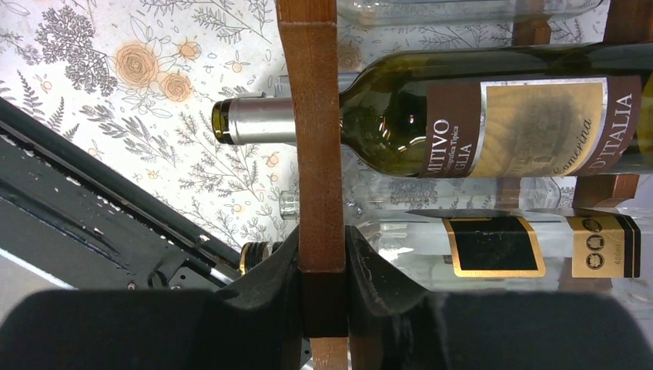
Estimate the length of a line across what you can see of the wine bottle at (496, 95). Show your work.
Actual size ≈ 7.1 cm
Opposite edges: (495, 49), (498, 177)
Size in the image = √((498 − 495)² + (177 − 49)²) = 128 px
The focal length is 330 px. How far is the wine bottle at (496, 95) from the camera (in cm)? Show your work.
Depth = focal length × actual size ÷ size in the image = 330 × 7.1 ÷ 128 = 18.3 cm
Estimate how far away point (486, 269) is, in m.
0.197
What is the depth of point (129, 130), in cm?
34.3
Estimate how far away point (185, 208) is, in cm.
37.0
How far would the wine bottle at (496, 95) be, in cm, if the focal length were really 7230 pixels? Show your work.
Depth = focal length × actual size ÷ size in the image = 7230 × 7.1 ÷ 128 = 401.0 cm
